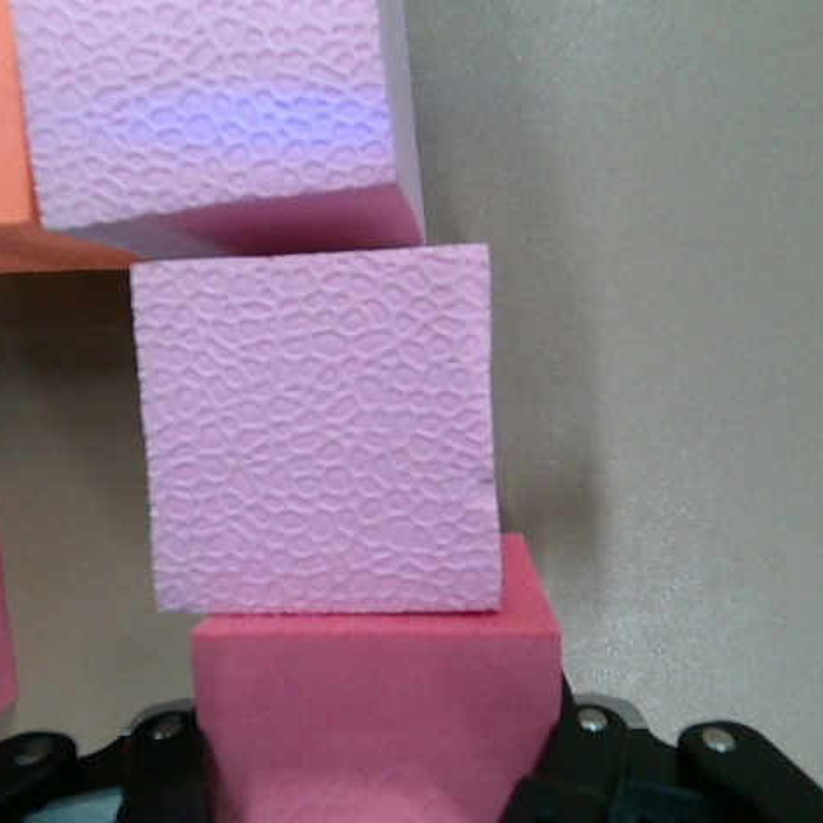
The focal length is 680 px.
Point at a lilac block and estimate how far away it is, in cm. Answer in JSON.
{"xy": [316, 386], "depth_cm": 10.7}
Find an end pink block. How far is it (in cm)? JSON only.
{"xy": [374, 719], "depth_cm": 10.5}
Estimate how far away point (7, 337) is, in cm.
17.4
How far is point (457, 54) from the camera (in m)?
0.159
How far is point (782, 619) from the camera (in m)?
0.166
